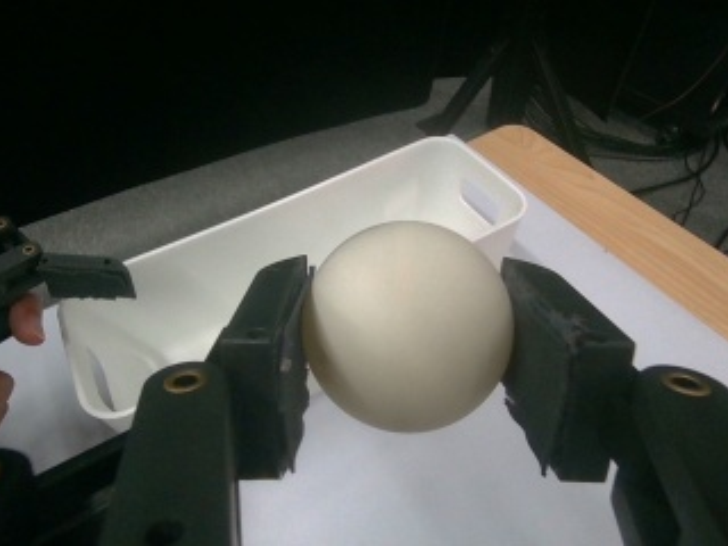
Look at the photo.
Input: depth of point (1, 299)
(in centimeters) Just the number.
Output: 21.9
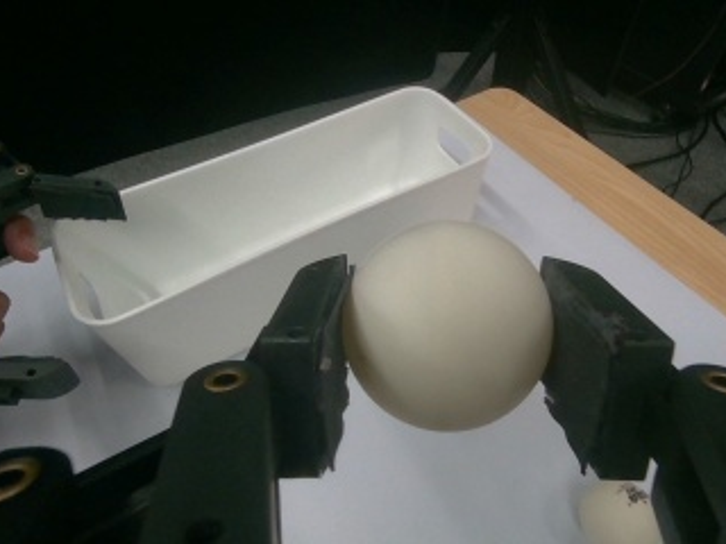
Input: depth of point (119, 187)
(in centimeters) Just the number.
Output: 136.4
